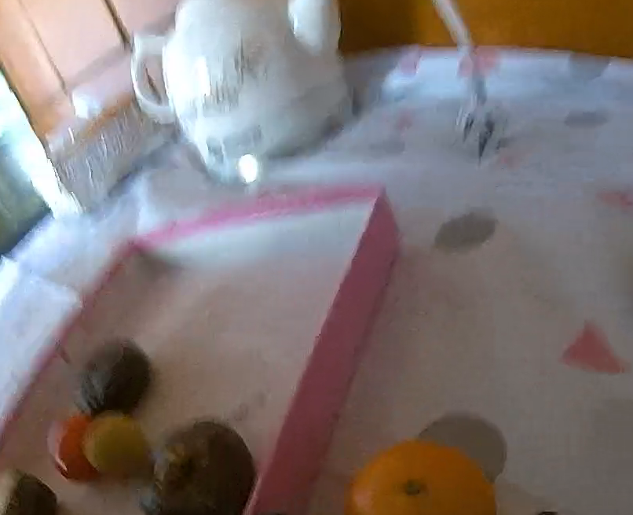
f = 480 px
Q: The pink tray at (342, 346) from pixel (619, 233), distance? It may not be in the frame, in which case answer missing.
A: I'd say 5.3 in.
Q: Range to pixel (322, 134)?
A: It's about 15.8 in away.
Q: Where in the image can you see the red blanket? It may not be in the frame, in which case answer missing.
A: missing
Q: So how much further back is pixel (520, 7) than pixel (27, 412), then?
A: It's 4.4 in farther away.
